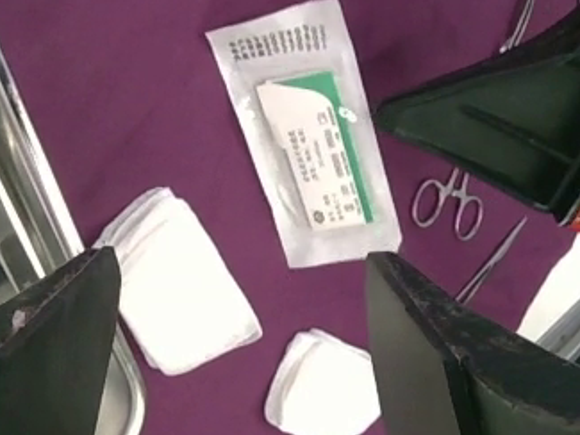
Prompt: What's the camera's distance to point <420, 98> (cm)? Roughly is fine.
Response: 29 cm.

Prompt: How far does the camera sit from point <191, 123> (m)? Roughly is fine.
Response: 0.30 m.

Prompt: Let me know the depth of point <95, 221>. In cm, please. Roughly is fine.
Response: 29 cm.

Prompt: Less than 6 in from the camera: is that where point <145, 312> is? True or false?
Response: False.

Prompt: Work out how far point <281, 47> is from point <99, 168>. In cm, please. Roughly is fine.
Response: 10 cm.

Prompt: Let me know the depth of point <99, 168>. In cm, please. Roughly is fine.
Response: 28 cm.

